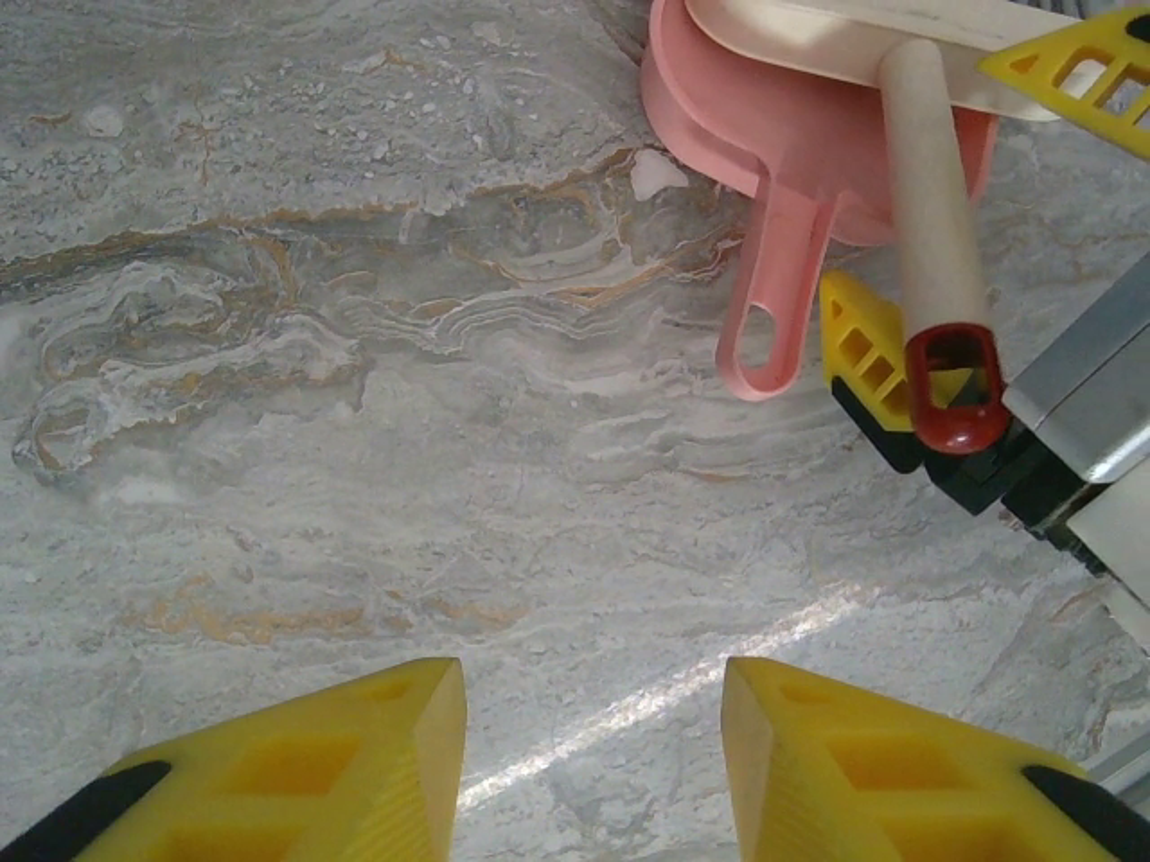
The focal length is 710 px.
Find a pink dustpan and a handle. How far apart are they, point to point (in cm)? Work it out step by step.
Pink dustpan: at (796, 139), depth ~ 24.4 cm
Handle: at (787, 228), depth ~ 23.7 cm
Difference across the image ~ 3.4 cm
Depth difference = 24.4 - 23.7 = 0.7 cm
Total distance = sqrt(difference across the image**2 + depth difference**2) = sqrt(3.4**2 + 0.7**2) = 3.5 cm
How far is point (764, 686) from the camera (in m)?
0.077
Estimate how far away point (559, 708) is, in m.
0.246
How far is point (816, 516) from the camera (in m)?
0.270
